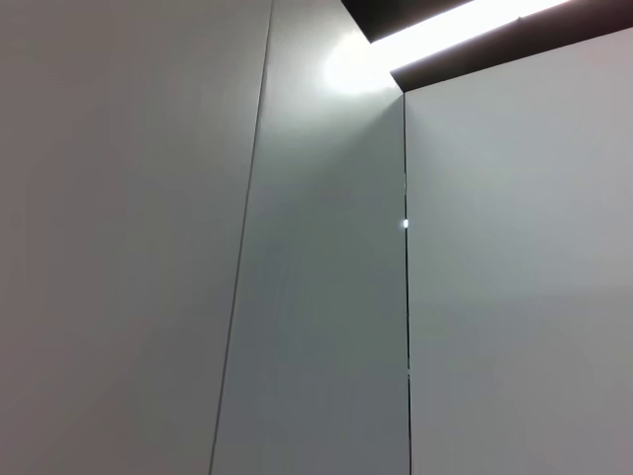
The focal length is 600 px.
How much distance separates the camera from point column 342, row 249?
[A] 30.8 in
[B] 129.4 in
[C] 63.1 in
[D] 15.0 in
A
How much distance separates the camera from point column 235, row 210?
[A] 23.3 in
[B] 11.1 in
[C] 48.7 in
A
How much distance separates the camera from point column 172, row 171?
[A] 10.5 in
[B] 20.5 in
B
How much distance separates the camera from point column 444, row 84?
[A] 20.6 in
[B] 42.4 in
B
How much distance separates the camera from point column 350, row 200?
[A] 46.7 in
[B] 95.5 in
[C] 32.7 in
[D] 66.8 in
C
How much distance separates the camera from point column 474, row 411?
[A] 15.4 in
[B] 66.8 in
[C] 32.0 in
C
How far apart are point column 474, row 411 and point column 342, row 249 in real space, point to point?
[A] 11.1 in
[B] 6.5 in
A
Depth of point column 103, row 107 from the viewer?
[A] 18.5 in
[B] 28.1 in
A
